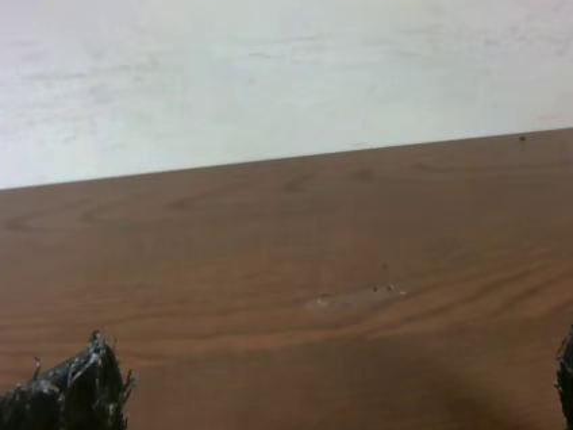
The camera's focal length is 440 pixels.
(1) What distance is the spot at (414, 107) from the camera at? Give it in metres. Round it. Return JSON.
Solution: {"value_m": 0.58}
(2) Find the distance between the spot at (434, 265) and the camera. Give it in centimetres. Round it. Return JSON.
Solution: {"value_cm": 37}
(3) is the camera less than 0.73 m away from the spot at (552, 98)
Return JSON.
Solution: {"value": true}
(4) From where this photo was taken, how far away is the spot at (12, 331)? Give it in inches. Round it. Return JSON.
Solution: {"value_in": 15}
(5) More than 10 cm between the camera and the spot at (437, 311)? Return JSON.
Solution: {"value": true}
